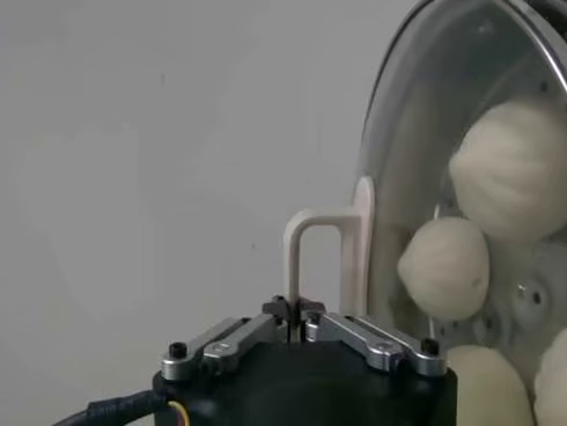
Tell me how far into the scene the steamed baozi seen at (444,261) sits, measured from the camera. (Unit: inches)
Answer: 10.4 inches.
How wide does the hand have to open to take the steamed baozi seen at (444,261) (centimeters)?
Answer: 6.2 centimeters.
